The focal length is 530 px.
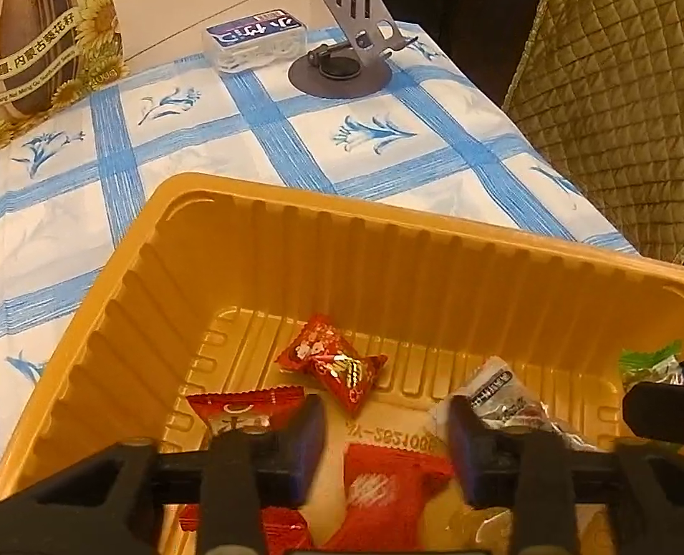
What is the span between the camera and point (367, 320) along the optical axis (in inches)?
10.40

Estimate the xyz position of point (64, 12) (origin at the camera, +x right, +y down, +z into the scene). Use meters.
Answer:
(-0.230, -0.213, 0.354)

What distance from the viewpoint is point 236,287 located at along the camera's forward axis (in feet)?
0.891

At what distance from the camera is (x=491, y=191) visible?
33.9cm

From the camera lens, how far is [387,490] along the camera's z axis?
0.633ft

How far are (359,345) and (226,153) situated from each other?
0.179 metres

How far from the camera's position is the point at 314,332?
0.252 meters

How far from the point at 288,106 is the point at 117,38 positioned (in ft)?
0.596

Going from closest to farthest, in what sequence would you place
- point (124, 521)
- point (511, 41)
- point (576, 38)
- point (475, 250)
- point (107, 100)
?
point (124, 521)
point (475, 250)
point (107, 100)
point (576, 38)
point (511, 41)

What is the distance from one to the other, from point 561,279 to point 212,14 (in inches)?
18.81

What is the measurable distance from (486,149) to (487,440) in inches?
11.94

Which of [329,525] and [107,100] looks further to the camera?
[107,100]

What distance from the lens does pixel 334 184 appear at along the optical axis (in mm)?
340

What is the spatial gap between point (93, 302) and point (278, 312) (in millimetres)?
100

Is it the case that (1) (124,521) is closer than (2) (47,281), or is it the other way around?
(1) (124,521)

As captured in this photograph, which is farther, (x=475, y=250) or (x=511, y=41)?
(x=511, y=41)

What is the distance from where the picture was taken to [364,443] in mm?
228

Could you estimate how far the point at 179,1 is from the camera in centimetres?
55.3

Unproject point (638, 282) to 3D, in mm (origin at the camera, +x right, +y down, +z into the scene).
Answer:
(134, 2, 216)

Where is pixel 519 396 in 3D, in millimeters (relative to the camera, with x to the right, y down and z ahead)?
(77, 53, 221)

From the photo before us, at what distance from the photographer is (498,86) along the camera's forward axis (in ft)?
6.027

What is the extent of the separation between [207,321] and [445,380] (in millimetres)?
123

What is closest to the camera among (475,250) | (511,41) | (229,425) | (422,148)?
(229,425)
